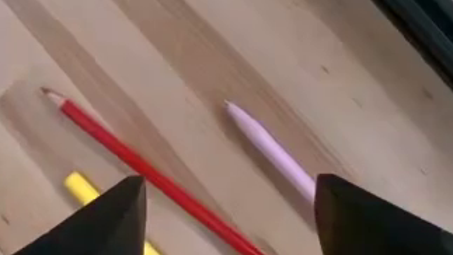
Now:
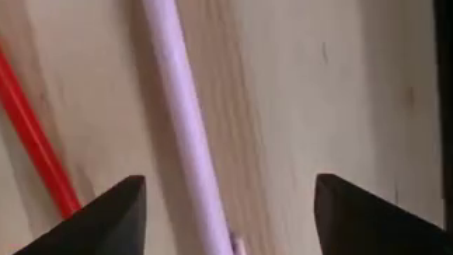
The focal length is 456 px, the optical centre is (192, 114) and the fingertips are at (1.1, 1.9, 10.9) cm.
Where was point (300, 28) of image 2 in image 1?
[334, 96]
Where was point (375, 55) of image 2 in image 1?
[387, 84]
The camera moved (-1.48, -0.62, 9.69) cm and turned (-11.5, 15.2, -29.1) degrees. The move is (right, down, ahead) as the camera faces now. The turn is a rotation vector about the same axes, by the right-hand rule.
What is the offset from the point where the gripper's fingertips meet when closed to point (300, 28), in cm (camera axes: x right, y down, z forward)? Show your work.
Match in image 1: (334, 96)
Lens distortion: small
With the camera's turn undone = (334, 96) rotated by (11.5, -15.2, 29.1) degrees = (228, 49)
Disparity in x = 228 - 300 = -72 px
Pixels from centre = 228 - 192 = 36 px
Depth = (focal length · move right - pixels from centre · move ahead) / disparity = (456 · (-1.48) - 36 · 9.69) / (-72) = (-674.88 - 348.84) / (-72) = -1023.72 / (-72) = 14.2 cm
Right of the camera = (x - centre x) · depth / focal length = (300 - 192) · 14.2 / 456 = 3.4 cm
Down from the camera = (y - centre y) · depth / focal length = (28 - 114) · 14.2 / 456 = -2.7 cm
Offset = (right, down, depth) - fingertips = (3.4, -2.7, 14.2) - (1.1, 1.9, 10.9) = (2.3, -4.6, 3.3) cm
Is that point where the fingertips would close? no
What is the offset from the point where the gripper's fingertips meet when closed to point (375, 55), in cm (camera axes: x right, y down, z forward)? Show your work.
Match in image 1: (387, 84)
Lens distortion: small
With the camera's turn undone = (387, 84) rotated by (11.5, -15.2, 29.1) degrees = (274, 64)
Disparity in x = 274 - 375 = -101 px
Pixels from centre = 274 - 192 = 82 px
Depth = (focal length · move right - pixels from centre · move ahead) / disparity = (456 · (-1.48) - 82 · 9.69) / (-101) = (-674.88 - 794.58) / (-101) = -1469.46 / (-101) = 14.5 cm
Right of the camera = (x - centre x) · depth / focal length = (375 - 192) · 14.5 / 456 = 5.8 cm
Down from the camera = (y - centre y) · depth / focal length = (55 - 114) · 14.5 / 456 = -1.9 cm
Offset = (right, down, depth) - fingertips = (5.8, -1.9, 14.5) - (1.1, 1.9, 10.9) = (4.7, -3.8, 3.6) cm
Is that point where the fingertips would close? no
